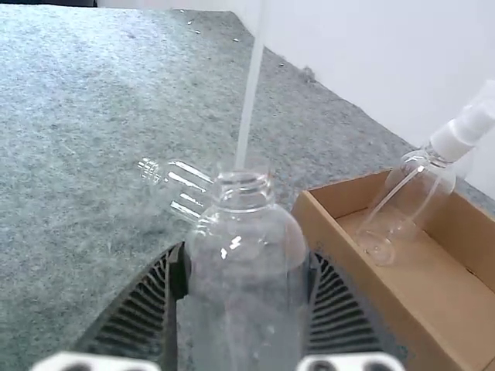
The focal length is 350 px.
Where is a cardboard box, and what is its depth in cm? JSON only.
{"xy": [434, 297], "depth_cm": 28.4}
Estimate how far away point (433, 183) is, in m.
0.246
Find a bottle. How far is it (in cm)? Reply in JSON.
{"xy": [246, 247], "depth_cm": 11.6}
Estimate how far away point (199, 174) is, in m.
0.324
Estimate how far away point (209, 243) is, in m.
0.118
